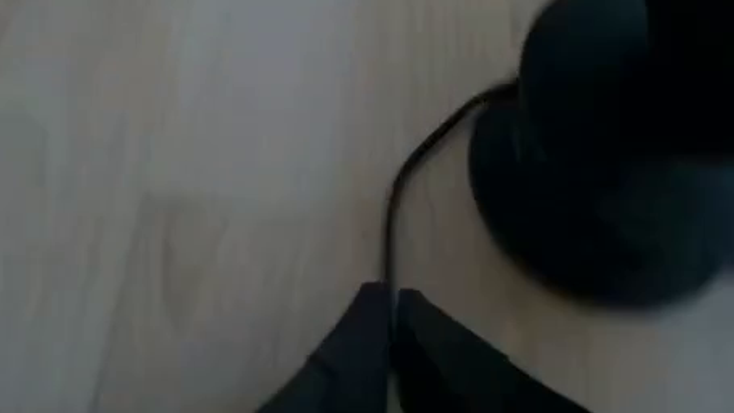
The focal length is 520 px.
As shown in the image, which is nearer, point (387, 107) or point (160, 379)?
point (160, 379)

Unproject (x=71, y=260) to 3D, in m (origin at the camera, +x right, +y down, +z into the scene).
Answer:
(-0.059, 0.011, 0.101)

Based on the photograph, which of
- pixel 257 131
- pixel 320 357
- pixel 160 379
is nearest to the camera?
pixel 320 357

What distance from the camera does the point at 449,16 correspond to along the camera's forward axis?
0.439 feet

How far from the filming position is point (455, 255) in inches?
4.36

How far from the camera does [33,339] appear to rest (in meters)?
0.10

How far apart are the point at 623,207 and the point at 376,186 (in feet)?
0.16

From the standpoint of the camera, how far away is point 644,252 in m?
0.11

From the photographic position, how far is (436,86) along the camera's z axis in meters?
0.13

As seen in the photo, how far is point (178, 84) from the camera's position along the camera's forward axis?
118 millimetres

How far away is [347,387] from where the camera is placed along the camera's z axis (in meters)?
0.06

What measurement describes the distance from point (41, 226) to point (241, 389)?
0.175ft

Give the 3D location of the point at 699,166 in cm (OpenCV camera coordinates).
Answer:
(6.6, -0.8, 10.7)

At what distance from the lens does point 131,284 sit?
101 millimetres

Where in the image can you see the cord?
(392, 210)

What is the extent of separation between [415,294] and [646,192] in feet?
0.17

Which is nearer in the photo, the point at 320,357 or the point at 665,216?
the point at 320,357

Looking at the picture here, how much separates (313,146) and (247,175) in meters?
0.02
